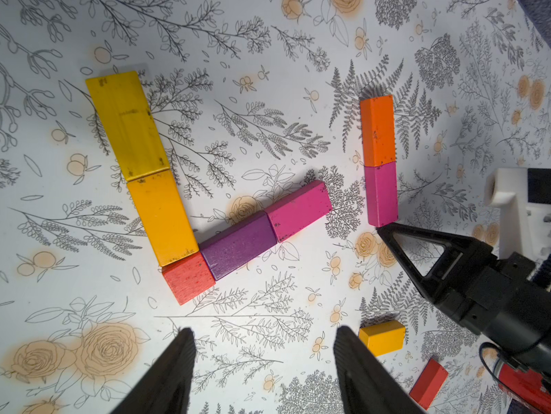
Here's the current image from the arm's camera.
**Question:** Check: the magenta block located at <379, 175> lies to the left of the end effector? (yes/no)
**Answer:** No.

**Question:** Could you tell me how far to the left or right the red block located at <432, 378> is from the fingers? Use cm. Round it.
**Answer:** Close to 24 cm to the right.

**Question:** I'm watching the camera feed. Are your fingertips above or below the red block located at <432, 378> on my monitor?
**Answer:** In the shot, the fingertips are above the red block located at <432, 378>.

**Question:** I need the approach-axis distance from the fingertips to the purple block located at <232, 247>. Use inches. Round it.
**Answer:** Estimated 4 in.

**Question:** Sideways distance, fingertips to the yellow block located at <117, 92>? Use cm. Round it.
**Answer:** It's 9 cm to the left.

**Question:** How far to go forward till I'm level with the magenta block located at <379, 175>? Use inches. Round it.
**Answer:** Close to 6 in.

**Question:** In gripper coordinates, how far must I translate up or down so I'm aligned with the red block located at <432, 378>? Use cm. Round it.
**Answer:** The gripper should go 27 cm down.

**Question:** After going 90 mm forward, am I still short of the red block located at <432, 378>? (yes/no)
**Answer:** Yes.

